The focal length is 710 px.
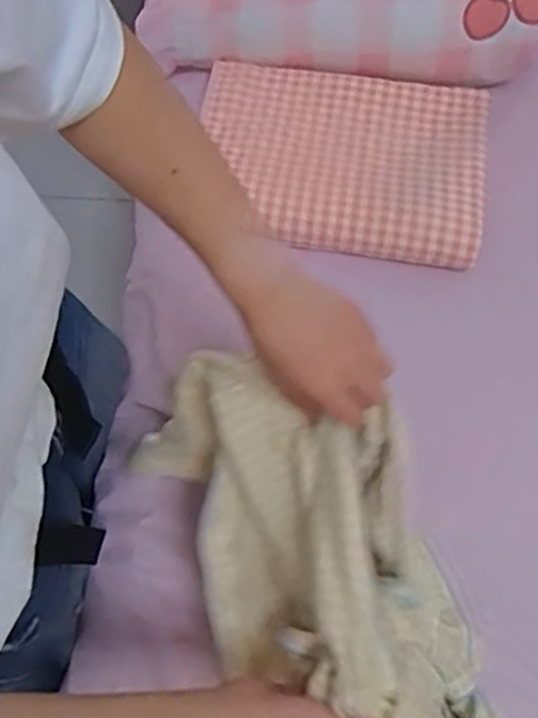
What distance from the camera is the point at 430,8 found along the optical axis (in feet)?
2.794

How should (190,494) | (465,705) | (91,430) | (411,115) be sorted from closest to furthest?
(91,430)
(465,705)
(190,494)
(411,115)

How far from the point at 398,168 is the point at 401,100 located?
11.1 cm

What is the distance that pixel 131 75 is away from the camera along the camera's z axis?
0.392 metres

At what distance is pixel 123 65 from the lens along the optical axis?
1.269 ft

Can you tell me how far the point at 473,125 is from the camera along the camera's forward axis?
2.909ft

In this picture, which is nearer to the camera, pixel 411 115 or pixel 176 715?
pixel 176 715

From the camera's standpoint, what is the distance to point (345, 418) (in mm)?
490

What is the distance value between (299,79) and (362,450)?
560mm

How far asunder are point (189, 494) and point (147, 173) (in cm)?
40.0

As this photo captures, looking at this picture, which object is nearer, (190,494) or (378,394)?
(378,394)

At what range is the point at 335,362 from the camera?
1.528 feet

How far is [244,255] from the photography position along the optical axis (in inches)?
17.22

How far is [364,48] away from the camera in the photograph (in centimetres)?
88.3

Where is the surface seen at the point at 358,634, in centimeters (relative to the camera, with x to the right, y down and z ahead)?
(5.7, 18.0, 48.8)

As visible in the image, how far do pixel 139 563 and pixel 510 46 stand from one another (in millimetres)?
735

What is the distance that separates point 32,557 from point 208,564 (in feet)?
0.661

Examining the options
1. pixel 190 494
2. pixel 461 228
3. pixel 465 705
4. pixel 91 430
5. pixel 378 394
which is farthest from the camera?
pixel 461 228

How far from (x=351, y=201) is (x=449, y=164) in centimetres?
13.2

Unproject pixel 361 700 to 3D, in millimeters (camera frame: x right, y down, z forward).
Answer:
(59, 223, 489)

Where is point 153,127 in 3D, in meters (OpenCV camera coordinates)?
(-0.068, -0.136, 0.405)

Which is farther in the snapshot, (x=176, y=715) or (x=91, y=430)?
(x=91, y=430)

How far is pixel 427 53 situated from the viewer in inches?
34.59
